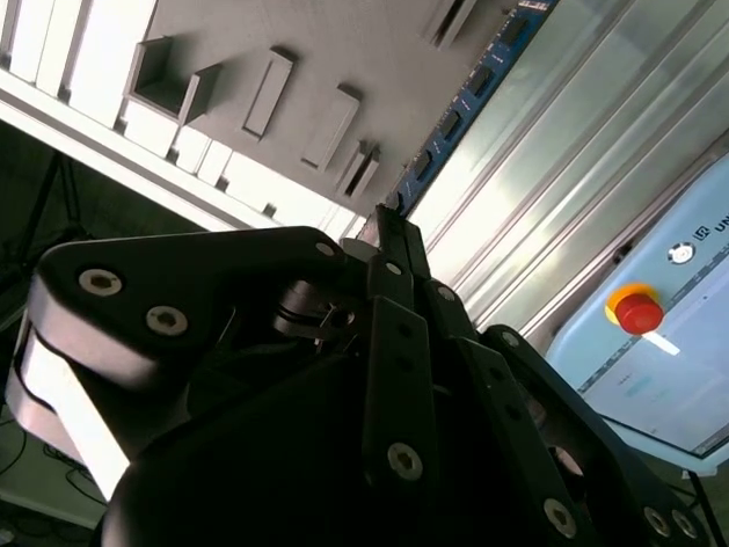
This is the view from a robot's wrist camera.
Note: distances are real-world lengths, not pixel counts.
How long would a straight line from pixel (102, 276) to pixel (320, 431) be? Roughly is fine.
Answer:
0.04 meters.
What's the range from the camera to pixel (320, 431)? Roughly is fine.
Answer:
0.07 meters.
Pixel (587, 327) from pixel (563, 341), distance? Roughly is fine.
Answer:
0.02 meters.
Pixel (563, 341) is it farther from camera than pixel (70, 44)?
Answer:
Yes.
distance from camera to pixel (587, 327)? Roughly is fine.
Answer:
0.36 meters.
which one is more distant pixel (109, 17) or pixel (102, 276)
Answer:
Pixel (109, 17).
Tell me the distance between the camera and pixel (728, 186). Roughly is fine.
Answer:
0.29 meters.
Distance of pixel (70, 44) relative to pixel (728, 186)? Roughly is fine.
Answer:
0.44 meters.
